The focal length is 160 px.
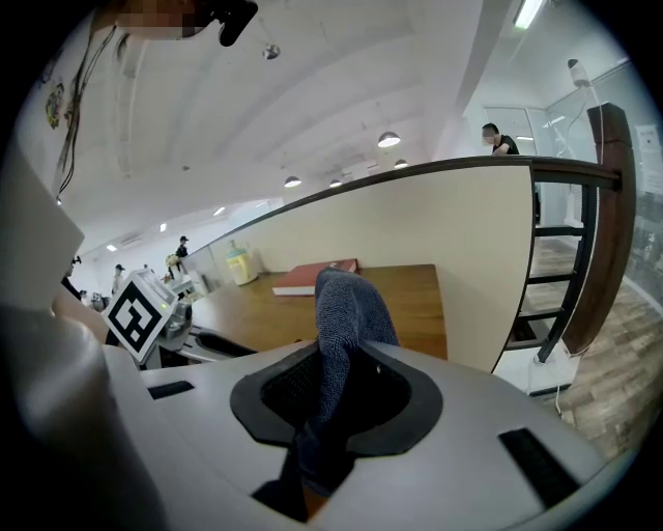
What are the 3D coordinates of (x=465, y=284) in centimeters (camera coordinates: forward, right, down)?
(38.5, 37.5, 6.1)

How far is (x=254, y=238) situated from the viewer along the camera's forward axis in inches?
28.84

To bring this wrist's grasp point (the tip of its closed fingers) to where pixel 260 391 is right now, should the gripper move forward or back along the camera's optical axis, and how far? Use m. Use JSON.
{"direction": "back", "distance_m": 0.059}

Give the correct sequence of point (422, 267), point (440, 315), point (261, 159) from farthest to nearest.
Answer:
point (261, 159) → point (422, 267) → point (440, 315)

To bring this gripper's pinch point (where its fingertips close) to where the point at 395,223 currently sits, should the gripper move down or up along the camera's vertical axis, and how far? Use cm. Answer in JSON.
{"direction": "up", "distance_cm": 16.8}

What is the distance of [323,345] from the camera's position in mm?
84

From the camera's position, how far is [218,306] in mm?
515

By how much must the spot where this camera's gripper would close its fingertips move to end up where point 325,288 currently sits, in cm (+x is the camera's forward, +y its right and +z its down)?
(0.7, -0.3, -3.5)

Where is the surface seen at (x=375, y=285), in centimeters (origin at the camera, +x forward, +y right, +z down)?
(39.5, 9.5, 5.6)

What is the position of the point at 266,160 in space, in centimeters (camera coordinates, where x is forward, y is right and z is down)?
(419.0, -230.3, -331.7)

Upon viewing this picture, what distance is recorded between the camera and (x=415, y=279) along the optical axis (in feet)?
1.21

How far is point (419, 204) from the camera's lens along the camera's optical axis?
374 mm

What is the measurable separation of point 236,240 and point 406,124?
5.28 m

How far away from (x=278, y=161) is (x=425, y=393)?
595.4 centimetres

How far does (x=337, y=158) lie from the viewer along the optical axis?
502.4 centimetres

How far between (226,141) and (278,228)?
4464 mm

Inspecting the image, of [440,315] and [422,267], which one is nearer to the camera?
[440,315]

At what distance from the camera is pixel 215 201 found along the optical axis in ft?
12.22

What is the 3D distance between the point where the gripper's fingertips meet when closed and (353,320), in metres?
0.03

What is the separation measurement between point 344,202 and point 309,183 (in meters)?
6.22

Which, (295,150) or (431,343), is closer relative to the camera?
(431,343)

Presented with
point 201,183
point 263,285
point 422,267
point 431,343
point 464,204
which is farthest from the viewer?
point 201,183

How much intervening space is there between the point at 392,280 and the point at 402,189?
0.25m

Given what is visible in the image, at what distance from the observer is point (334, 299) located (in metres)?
0.10

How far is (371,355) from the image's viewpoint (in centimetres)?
7.9

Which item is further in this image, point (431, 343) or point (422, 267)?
point (422, 267)

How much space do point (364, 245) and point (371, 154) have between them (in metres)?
6.05
